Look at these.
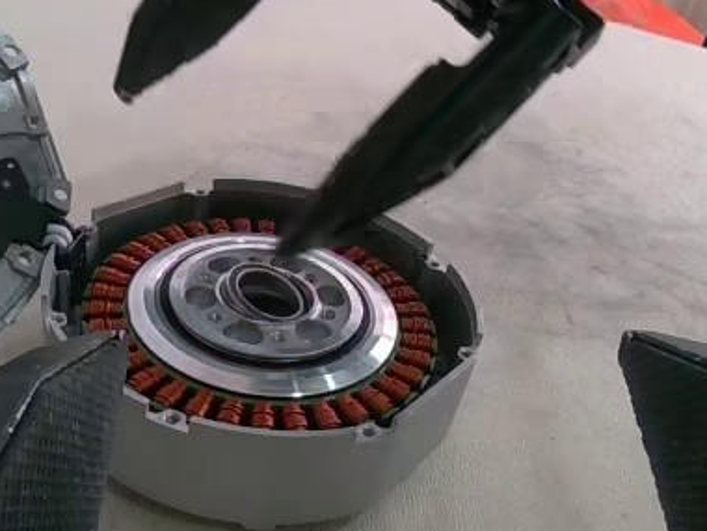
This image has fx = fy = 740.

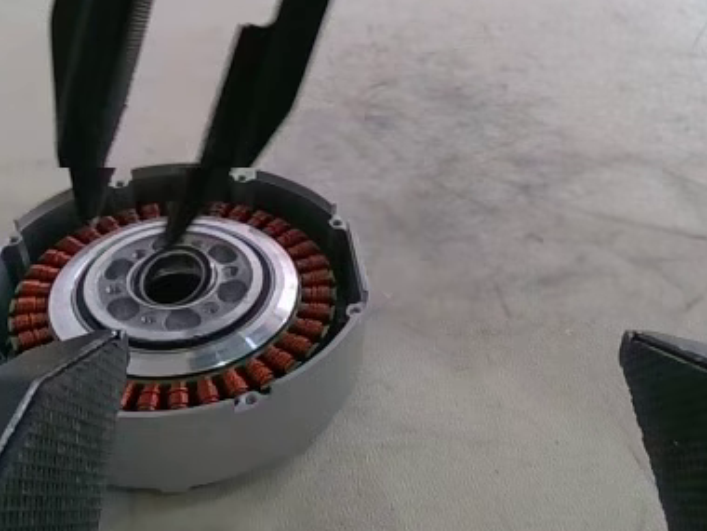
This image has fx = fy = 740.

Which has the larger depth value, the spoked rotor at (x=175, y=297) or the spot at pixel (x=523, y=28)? The spot at pixel (x=523, y=28) is the more distant one.
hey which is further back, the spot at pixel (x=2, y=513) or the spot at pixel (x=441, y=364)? The spot at pixel (x=441, y=364) lies farther out.
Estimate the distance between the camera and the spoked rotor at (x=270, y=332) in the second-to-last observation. Looks like 12.9 cm.
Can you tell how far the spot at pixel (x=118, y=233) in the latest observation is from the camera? Roughly 15.9 cm from the viewpoint.
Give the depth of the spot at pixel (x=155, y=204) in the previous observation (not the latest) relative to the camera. 15.1 cm.
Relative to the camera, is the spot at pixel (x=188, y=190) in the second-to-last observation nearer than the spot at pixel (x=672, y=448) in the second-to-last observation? no
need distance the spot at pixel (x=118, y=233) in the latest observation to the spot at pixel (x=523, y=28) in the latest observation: I get 25.2 cm.
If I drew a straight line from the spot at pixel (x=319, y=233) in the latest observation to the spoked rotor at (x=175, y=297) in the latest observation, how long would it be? 3.8 cm or so.
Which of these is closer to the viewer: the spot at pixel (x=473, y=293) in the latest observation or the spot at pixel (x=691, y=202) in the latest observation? It's the spot at pixel (x=473, y=293) in the latest observation.
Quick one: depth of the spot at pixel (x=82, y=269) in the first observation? 13.6 cm.
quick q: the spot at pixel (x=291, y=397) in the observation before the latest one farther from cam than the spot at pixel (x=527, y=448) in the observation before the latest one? no
